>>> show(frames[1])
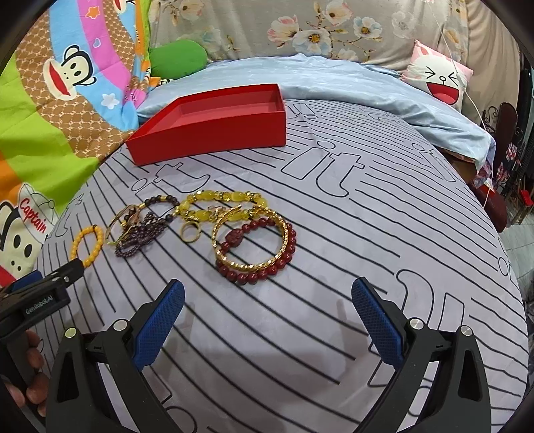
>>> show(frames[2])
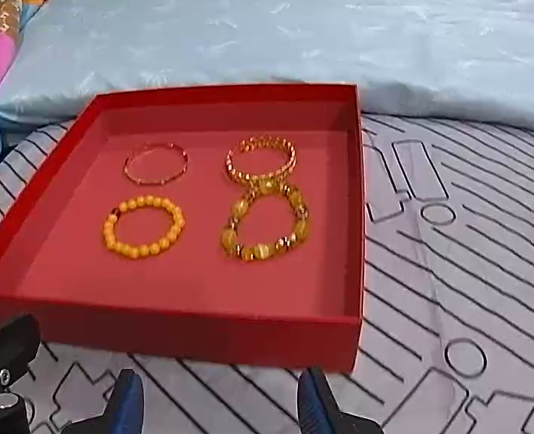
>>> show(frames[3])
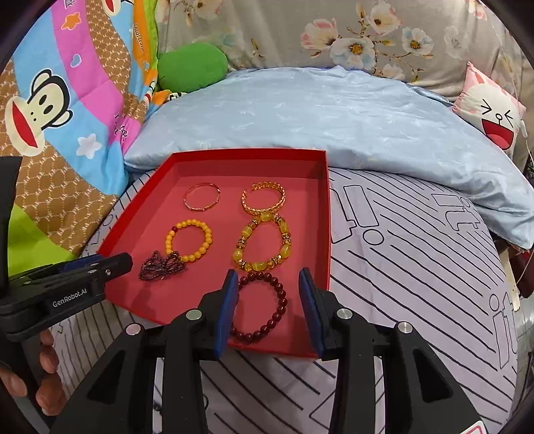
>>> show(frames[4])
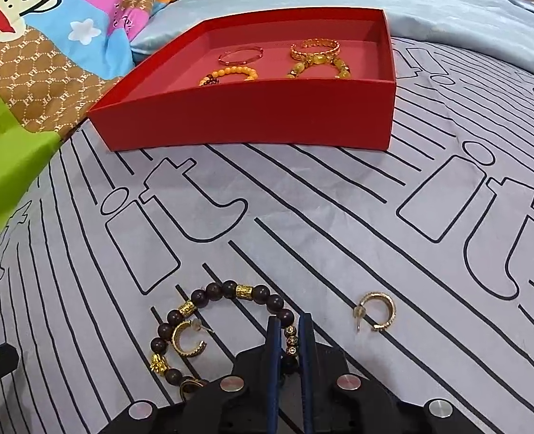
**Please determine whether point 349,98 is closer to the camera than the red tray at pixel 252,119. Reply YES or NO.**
YES

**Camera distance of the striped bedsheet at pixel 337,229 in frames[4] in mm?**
150

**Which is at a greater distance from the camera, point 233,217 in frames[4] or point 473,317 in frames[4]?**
point 233,217 in frames[4]

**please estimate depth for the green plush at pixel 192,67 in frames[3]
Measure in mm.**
664

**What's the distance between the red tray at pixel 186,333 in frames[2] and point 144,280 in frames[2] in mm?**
83

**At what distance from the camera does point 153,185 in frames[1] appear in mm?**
236

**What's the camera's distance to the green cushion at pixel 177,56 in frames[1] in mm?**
734

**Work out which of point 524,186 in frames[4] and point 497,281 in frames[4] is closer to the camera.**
point 497,281 in frames[4]

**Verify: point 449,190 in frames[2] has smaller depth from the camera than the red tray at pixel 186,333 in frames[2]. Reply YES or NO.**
NO

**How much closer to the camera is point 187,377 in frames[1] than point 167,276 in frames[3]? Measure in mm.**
108

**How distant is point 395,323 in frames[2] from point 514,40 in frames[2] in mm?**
436

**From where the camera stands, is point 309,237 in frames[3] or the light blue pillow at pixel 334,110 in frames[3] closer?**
point 309,237 in frames[3]

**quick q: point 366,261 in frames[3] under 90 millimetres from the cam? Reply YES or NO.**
NO

